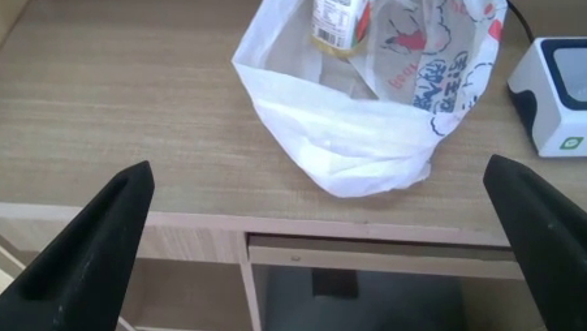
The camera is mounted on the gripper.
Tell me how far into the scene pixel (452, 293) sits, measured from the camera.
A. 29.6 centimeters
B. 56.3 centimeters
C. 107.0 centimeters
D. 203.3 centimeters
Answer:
C.
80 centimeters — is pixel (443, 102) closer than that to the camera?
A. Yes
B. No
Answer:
A.
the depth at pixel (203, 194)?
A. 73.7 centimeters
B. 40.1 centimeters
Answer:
B.
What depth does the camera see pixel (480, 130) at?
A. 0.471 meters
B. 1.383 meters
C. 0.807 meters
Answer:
A.
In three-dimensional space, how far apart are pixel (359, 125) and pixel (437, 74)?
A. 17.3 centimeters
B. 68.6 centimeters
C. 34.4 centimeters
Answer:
A.
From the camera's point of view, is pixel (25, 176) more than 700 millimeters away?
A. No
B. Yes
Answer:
A.
